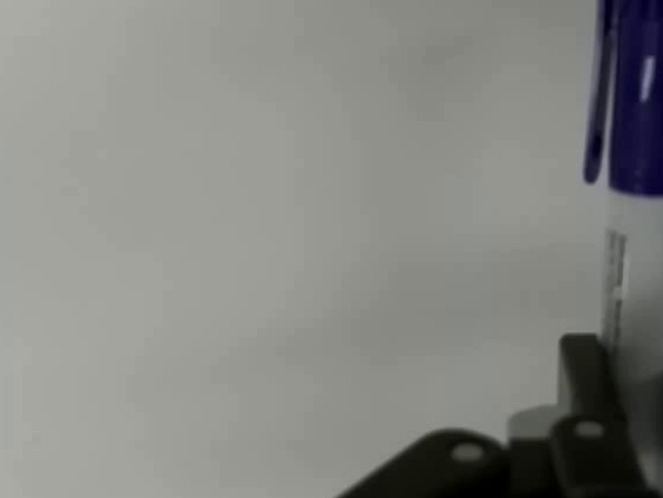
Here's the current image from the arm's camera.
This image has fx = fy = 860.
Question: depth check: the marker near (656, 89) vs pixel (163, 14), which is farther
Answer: It would be pixel (163, 14).

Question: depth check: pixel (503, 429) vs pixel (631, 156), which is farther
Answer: It would be pixel (503, 429).

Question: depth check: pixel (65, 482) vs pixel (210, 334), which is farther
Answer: It would be pixel (65, 482).

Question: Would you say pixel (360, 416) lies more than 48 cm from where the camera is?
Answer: no

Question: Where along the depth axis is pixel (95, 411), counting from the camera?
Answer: Around 29.4 cm.

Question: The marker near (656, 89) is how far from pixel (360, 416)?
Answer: 17.0 cm

